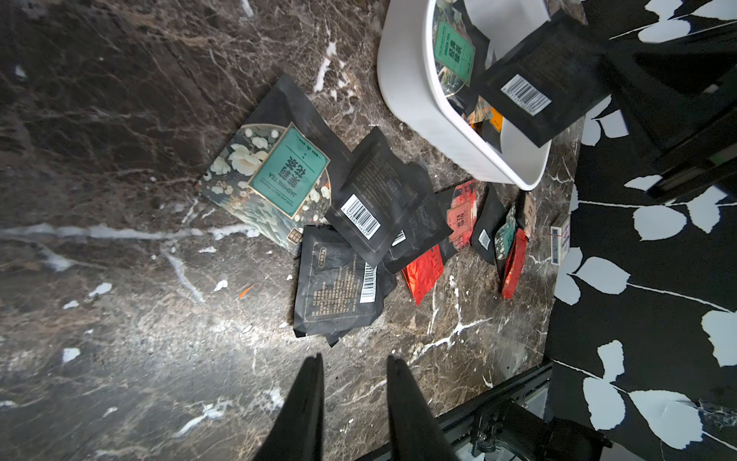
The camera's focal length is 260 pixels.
Let me check the distance from the point at x=634, y=112 to the black tea bag at x=539, y=79.

2.5 in

distance the point at x=521, y=63 and the point at x=614, y=275

25.9 in

What's the depth to the black tea bag at x=539, y=79?

7.8 in

For my depth test, please say which of the point at x=614, y=275 and the point at x=273, y=151 is the farther object.

The point at x=614, y=275

What is the depth value of the point at x=634, y=112?

6.9 in

Tell me how far into the scene the point at x=521, y=63 sits, measured from the camera.

8.0 in

Is the point at x=104, y=130 further away from the camera than the point at x=182, y=236? Return a boolean.

False

20 in — is the point at x=468, y=92 closer than that to the camera? Return a boolean.

True

